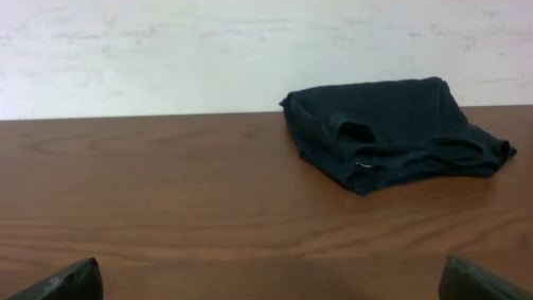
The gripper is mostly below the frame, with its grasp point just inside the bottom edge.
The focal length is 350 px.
The forward offset of the black garment at (385, 134) from the gripper's fingertips along the gripper's pointing direction is 35 cm.
I need to move sideways to line up with the black garment at (385, 134), and the move is 15 cm right.
